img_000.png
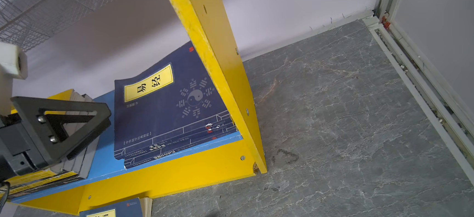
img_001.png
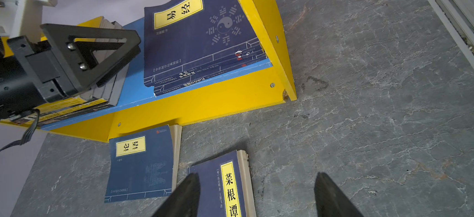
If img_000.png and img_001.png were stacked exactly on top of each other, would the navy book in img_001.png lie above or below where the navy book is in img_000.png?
above
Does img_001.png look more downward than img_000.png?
yes
